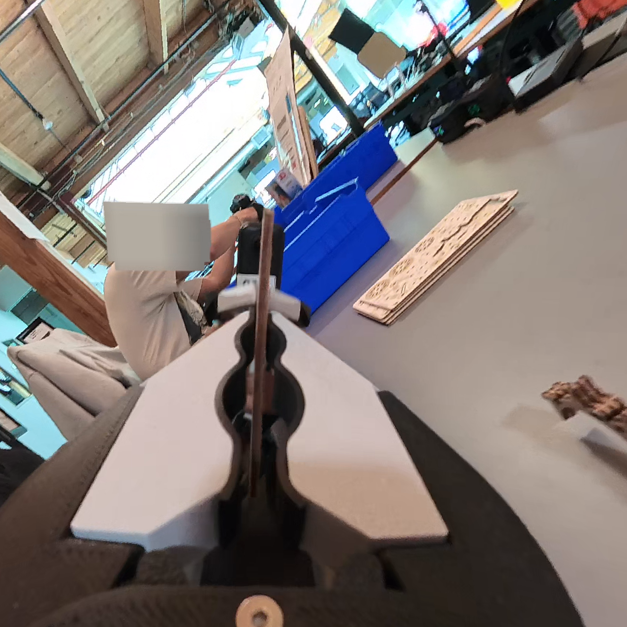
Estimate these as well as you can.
the point at (428,314) depth estimate (cm): 38.2
the point at (451,153) depth estimate (cm): 78.5
the point at (420,449) depth estimate (cm): 8.0
the point at (616,427) depth estimate (cm): 16.1
